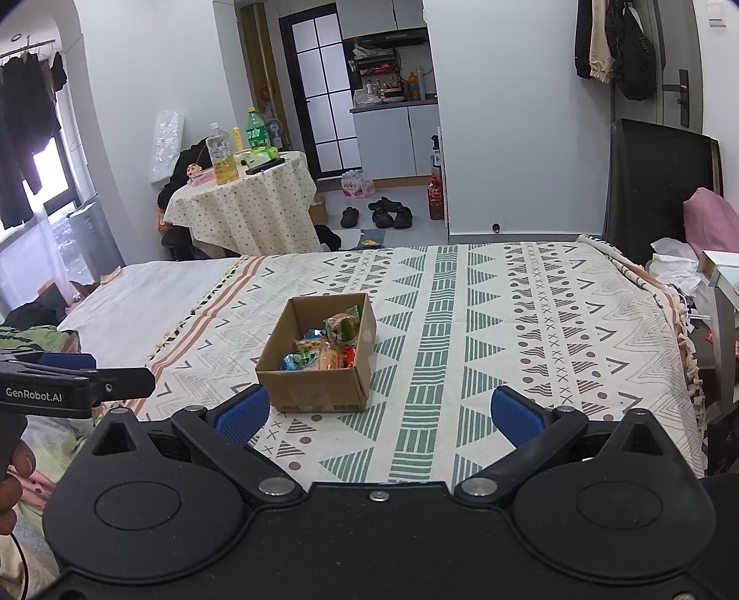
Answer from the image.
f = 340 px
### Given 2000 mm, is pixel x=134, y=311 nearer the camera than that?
yep

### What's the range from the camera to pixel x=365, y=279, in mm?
867 mm

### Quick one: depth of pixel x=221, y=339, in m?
0.729 m

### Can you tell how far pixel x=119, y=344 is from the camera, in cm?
77.1 cm

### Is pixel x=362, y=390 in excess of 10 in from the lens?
yep

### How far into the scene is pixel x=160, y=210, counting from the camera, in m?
1.663 m

